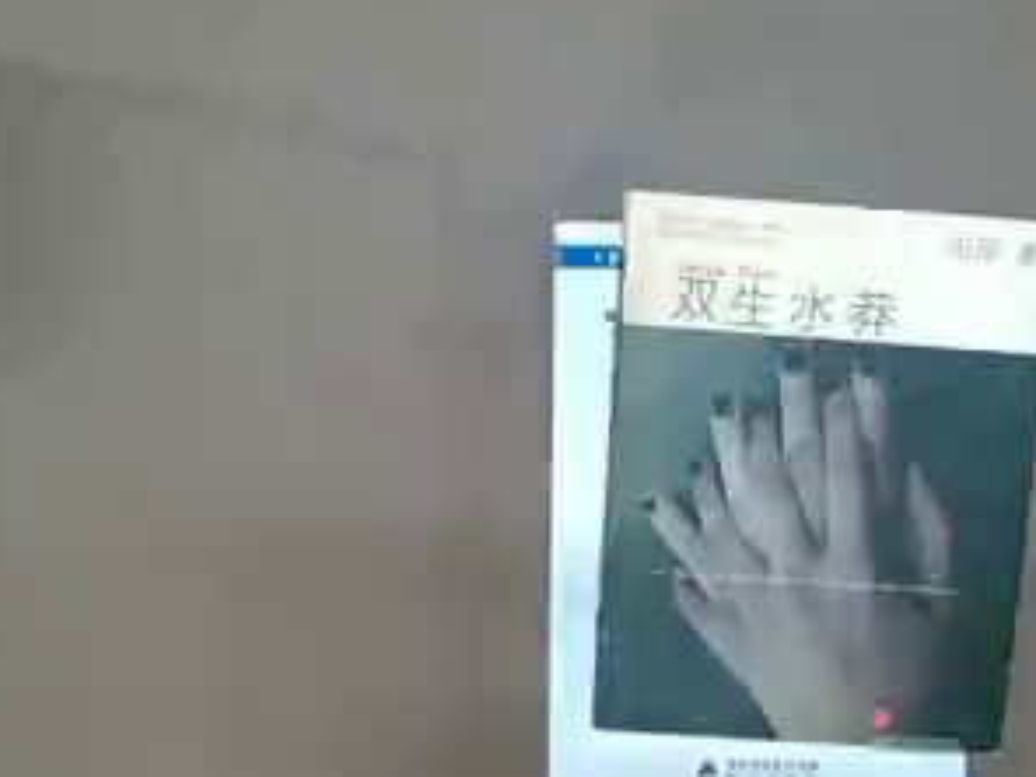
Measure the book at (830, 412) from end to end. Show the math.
Actual size: about 20.8 cm
Edges: (809, 740), (844, 209)
Size in pixels = sqrt((844 - 809)^2 + (740 - 209)^2) = 532 px
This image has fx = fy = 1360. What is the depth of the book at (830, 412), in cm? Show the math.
Depth = focal length * actual size / size in pixels = 1360 * 20.8 / 532 = 53.2 cm
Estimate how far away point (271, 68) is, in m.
0.555
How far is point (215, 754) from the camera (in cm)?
59.8
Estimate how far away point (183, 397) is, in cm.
57.4
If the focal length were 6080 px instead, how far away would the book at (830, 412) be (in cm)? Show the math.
Depth = focal length * actual size / size in pixels = 6080 * 20.8 / 532 = 237.7 cm
